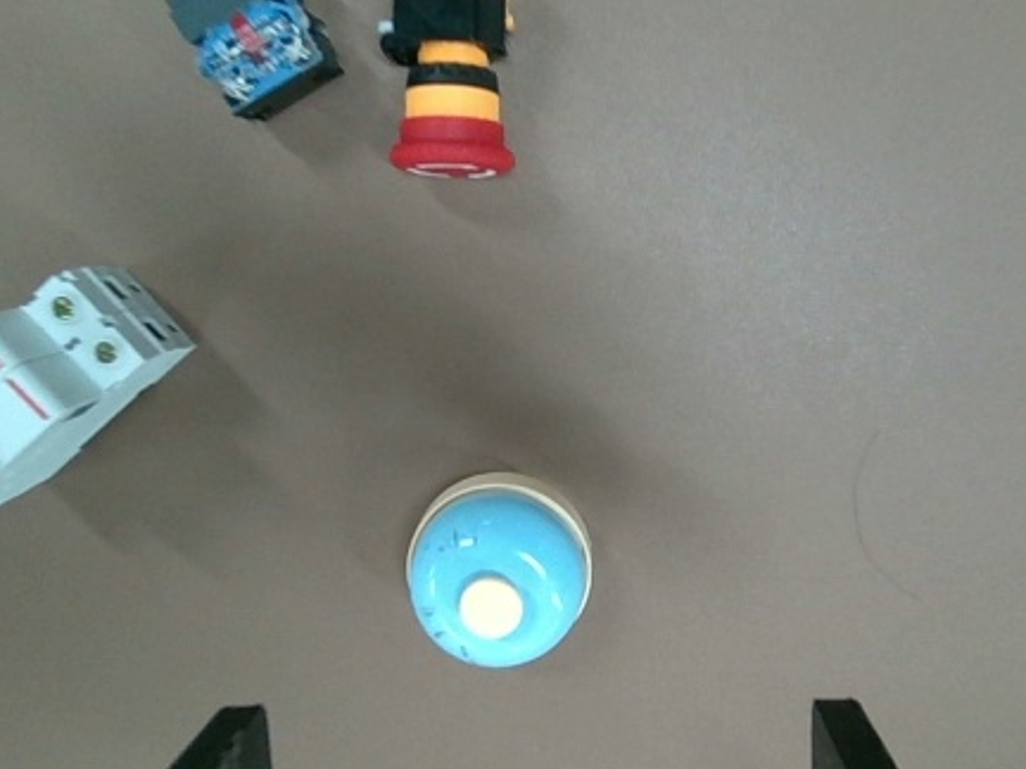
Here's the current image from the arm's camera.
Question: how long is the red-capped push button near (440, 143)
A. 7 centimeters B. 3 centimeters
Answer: B

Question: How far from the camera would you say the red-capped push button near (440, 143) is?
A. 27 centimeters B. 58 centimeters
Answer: A

